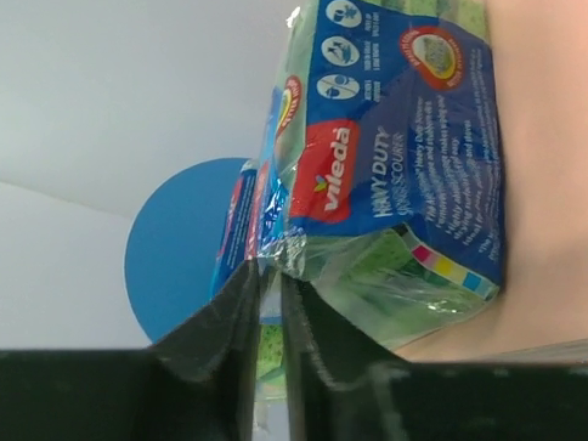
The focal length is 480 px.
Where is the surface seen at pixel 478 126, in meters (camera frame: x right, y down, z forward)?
(0.061, -0.031, 0.160)

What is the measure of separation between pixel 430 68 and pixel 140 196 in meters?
0.608

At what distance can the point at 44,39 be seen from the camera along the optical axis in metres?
0.484

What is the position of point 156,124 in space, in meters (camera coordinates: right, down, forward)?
(-0.167, -0.116, 0.571)

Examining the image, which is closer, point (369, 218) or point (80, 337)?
point (369, 218)

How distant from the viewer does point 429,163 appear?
0.146 metres

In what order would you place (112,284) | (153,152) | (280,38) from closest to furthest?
(280,38) → (153,152) → (112,284)

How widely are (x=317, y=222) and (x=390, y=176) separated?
0.090 feet

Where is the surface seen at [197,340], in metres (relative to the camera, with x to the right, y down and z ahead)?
(-0.017, 0.022, 0.085)

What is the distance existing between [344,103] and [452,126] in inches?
1.50

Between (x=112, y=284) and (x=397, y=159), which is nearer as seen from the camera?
(x=397, y=159)

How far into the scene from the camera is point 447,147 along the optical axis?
15.2cm

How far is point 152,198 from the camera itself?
0.395 m

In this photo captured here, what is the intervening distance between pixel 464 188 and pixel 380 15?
2.74 inches

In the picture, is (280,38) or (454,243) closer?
(454,243)

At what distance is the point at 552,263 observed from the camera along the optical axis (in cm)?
12.5

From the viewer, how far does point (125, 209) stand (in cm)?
74.4

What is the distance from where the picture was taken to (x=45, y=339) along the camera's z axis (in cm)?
63.1

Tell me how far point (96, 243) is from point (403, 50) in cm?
63.8

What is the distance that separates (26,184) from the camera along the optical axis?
71.3cm

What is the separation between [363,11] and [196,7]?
1.065 feet

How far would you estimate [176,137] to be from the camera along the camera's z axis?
59.0 cm

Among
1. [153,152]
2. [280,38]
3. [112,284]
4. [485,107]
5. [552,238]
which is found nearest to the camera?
[552,238]
